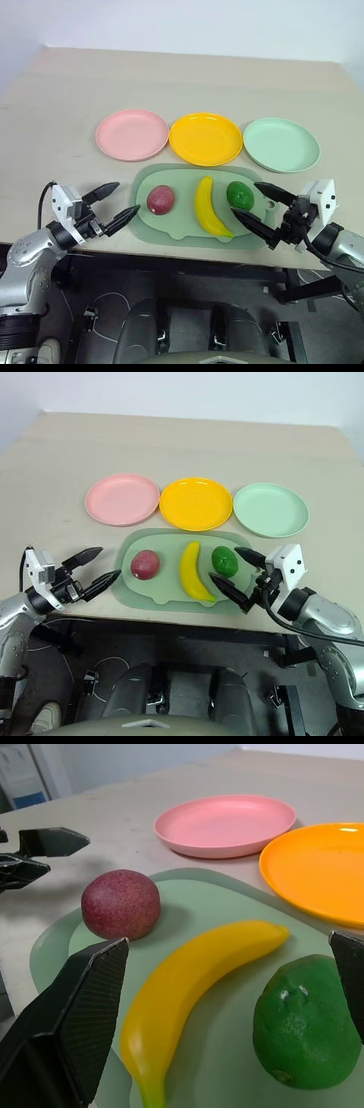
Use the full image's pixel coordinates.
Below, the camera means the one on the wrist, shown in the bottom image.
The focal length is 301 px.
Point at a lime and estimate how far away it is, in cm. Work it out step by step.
Pixel: (305, 1023)
Opposite edges: (281, 966), (322, 1088)
Size in the image = √((322 − 281)² + (1088 − 966)²) = 129 px
Actual size ≈ 6.0 cm
Depth = focal length × actual size / size in the image = 301 × 6.0 / 129 = 14.0 cm
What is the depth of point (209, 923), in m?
0.269
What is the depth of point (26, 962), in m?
0.262
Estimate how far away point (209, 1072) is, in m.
0.168
